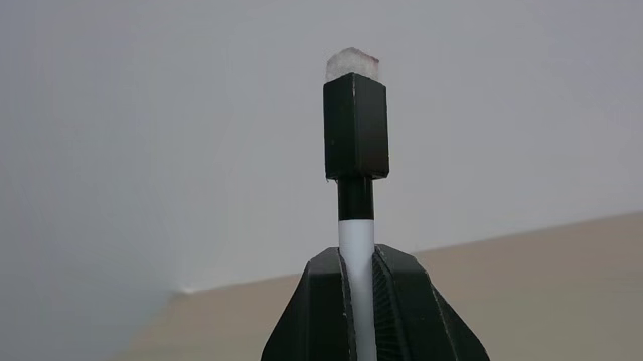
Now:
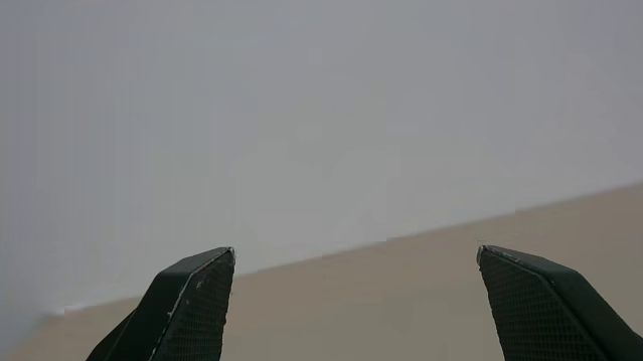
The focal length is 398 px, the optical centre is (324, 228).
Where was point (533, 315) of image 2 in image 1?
on the gripper
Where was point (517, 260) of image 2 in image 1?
on the gripper
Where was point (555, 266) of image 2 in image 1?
on the gripper
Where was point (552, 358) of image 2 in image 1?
on the gripper
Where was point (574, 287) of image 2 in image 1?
on the gripper
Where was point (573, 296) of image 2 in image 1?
on the gripper
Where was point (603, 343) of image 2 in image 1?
on the gripper
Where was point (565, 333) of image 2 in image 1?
on the gripper
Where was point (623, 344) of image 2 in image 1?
on the gripper
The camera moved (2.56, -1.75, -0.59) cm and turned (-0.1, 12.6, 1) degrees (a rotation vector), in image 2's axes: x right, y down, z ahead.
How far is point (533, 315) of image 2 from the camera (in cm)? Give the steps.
Match in image 1: it moves with the camera, so can't triangulate
Depth ~ 7.7 cm
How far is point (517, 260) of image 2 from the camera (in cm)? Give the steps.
Match in image 1: it moves with the camera, so can't triangulate
Depth ~ 8.5 cm
